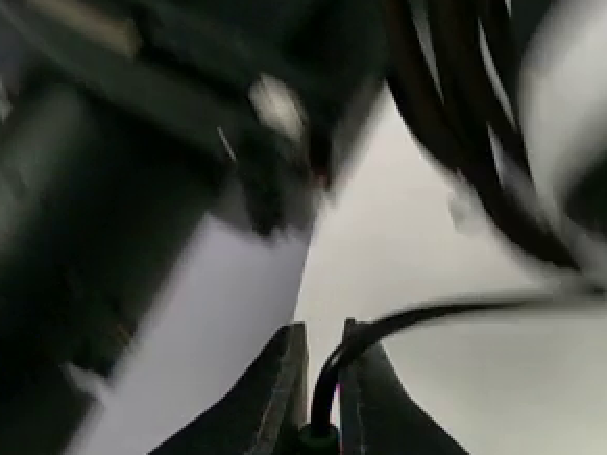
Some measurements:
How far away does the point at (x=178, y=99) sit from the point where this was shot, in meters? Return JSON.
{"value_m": 0.181}

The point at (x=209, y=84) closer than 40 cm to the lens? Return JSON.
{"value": true}

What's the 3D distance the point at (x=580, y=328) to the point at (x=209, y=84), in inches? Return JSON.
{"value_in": 7.5}

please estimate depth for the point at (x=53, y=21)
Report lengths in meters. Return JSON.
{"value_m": 0.188}

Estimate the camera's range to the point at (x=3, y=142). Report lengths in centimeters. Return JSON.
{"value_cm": 19.1}

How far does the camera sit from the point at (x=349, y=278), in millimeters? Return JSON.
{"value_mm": 536}

